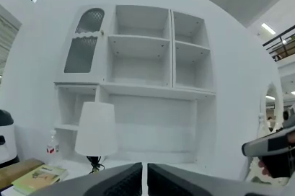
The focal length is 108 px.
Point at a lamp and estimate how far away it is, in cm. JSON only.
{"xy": [96, 129], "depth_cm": 33.1}
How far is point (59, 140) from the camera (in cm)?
55.6
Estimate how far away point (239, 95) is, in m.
0.909
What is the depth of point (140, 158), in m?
0.776
